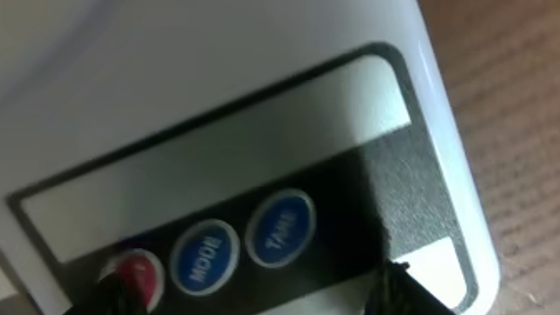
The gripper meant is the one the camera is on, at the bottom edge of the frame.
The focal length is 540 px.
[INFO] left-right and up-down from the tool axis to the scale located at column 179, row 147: left 0.011 meters, up 0.028 meters
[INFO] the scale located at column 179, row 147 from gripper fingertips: 0.031 meters
